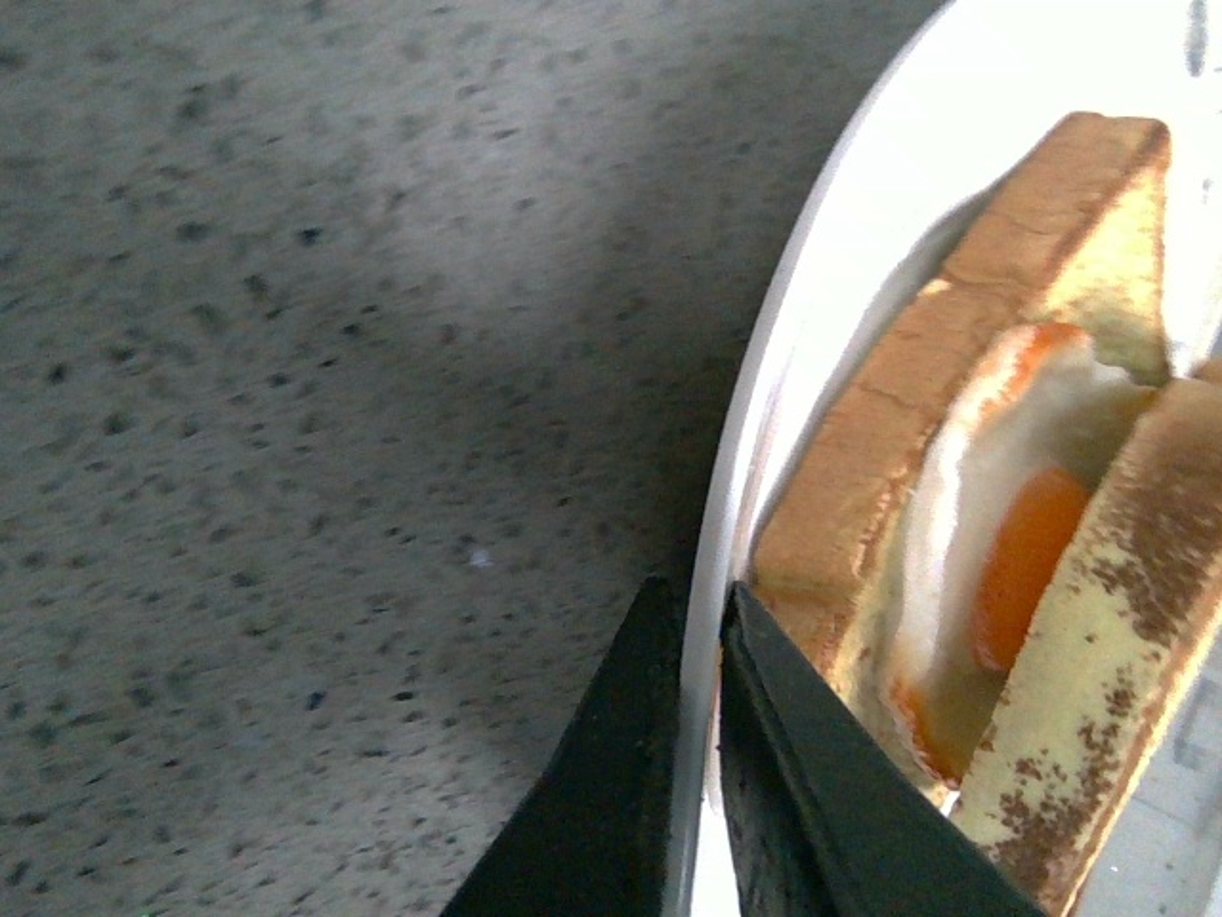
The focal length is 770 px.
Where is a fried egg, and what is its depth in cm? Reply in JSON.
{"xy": [1022, 554], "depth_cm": 12.4}
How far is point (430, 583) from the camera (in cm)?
9.9
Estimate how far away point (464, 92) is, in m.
0.087
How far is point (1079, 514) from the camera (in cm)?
12.6
